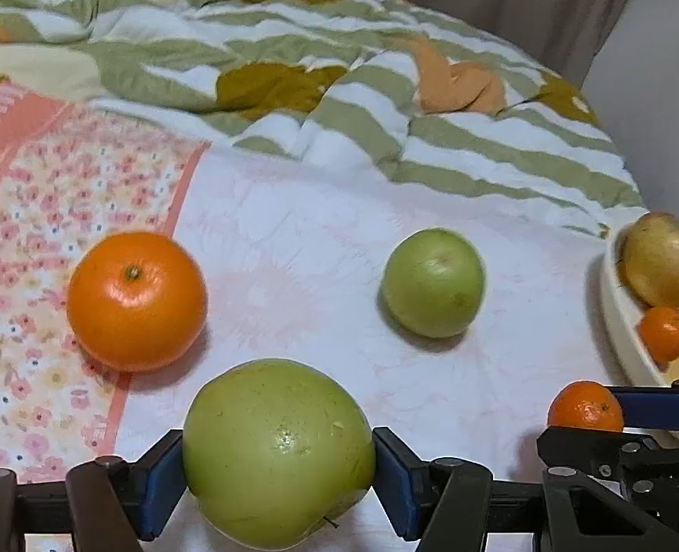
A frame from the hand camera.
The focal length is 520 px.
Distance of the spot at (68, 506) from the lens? 87 millimetres
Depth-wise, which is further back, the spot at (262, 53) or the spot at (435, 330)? the spot at (262, 53)
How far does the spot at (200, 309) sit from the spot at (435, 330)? 112 millimetres
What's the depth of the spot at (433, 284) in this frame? 236 millimetres
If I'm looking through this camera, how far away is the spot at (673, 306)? 314 millimetres
